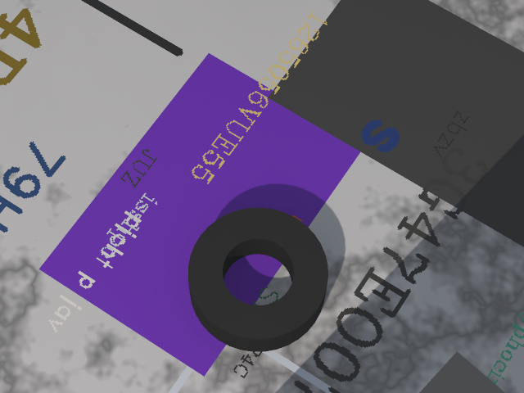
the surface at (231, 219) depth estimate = 0.563 m
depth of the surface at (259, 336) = 0.540 m
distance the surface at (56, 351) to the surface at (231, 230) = 0.096 m
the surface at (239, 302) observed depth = 0.547 m
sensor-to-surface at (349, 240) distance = 0.581 m
